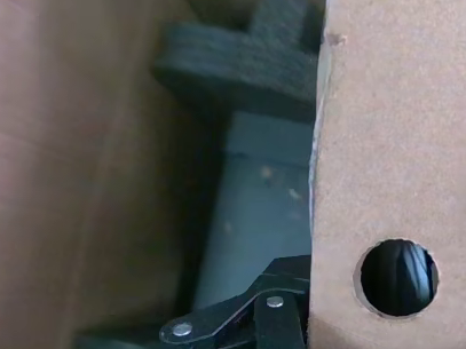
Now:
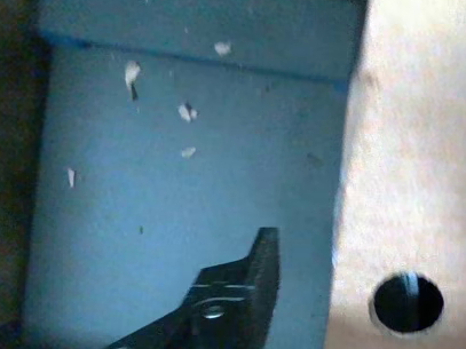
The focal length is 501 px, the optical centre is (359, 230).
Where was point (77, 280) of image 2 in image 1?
[222, 281]
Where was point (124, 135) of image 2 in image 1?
[257, 203]
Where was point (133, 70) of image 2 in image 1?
[267, 171]
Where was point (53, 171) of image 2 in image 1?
[217, 220]
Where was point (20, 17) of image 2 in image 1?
[206, 139]
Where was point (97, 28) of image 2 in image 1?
[251, 148]
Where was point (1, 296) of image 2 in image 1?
[174, 290]
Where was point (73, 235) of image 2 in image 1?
[223, 255]
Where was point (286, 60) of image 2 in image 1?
hidden
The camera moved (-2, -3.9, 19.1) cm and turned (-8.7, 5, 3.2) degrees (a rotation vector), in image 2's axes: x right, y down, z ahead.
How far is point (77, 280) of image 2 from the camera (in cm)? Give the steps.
Match in image 1: (222, 281)
Lens distortion: small
Without the rotation = (222, 281) rotated by (8.7, -5, -3.2) degrees = (176, 214)
Parallax in x = 176 - 77 = 99 px
Pixels from centre = 176 - 359 = -183 px
Depth = (focal length × move right - pixels from centre × move ahead) / parallax = (501 × (-2) - (-183) × 19.1) / 99 = (-1002 - (-3495.3)) / 99 = 2493.3 / 99 = 25.2 cm
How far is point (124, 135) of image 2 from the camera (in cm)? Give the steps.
Match in image 1: (257, 203)
Lens distortion: small
Without the rotation = (257, 203) rotated by (8.7, -5, -3.2) degrees = (204, 131)
Parallax in x = 204 - 124 = 80 px
Pixels from centre = 204 - 359 = -155 px
Depth = (focal length × move right - pixels from centre × move ahead) / parallax = (501 × (-2) - (-155) × 19.1) / 80 = (-1002 - (-2960.5)) / 80 = 1958.5 / 80 = 24.5 cm
